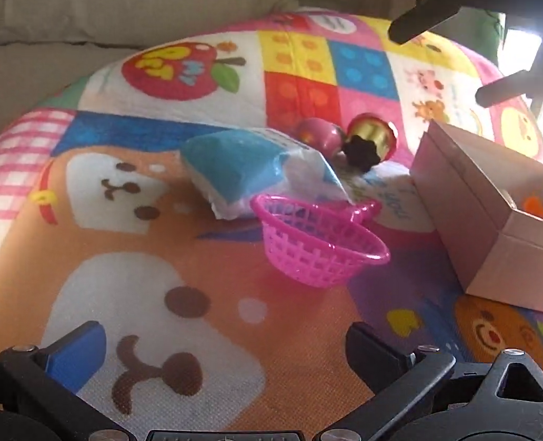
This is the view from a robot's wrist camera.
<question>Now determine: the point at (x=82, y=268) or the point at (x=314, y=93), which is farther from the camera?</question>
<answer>That's the point at (x=314, y=93).</answer>
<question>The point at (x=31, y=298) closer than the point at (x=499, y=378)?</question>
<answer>no</answer>
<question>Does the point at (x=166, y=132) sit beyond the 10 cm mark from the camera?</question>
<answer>yes</answer>
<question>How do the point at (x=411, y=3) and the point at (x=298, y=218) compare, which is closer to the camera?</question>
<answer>The point at (x=298, y=218) sits closer.</answer>
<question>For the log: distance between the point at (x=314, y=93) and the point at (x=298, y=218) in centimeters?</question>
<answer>approx 27.5 cm</answer>
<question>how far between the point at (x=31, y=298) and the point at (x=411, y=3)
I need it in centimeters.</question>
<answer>That's roughly 96.6 cm.</answer>
